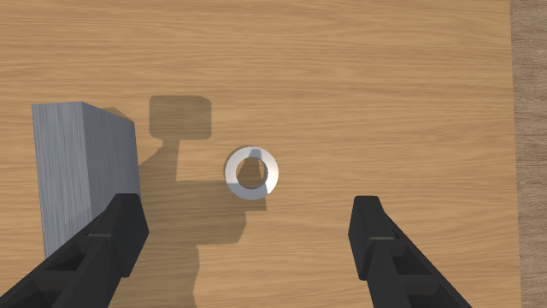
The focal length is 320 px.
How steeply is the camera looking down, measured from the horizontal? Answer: 82 degrees
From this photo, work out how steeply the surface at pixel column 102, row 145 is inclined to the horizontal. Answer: 90 degrees
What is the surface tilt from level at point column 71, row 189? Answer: 0 degrees
